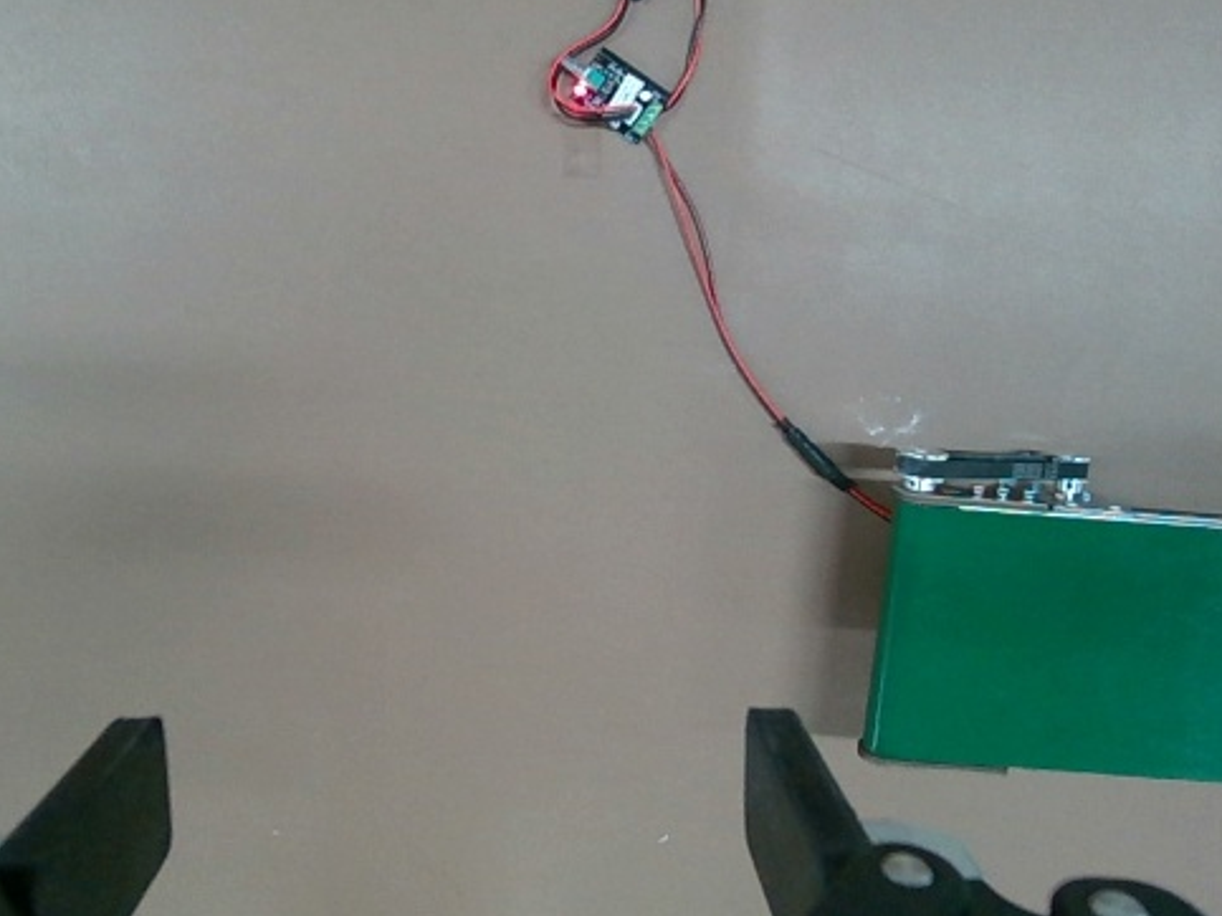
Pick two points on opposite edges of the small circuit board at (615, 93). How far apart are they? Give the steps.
Real size ≈ 5.0 cm
Endpoints: (584, 71), (654, 120)
Size in the image = √((654 - 584)² + (120 - 71)²) = 85 px
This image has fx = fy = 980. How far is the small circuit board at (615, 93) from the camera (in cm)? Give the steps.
Distance = focal length × real size / size in the image = 980 × 5.0 / 85 = 57.6 cm
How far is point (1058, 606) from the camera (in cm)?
54.1
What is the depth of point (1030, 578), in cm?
54.0
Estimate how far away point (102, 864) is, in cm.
12.7
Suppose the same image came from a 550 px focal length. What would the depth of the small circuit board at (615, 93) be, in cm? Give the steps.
Distance = focal length × real size / size in the image = 550 × 5.0 / 85 = 32.4 cm
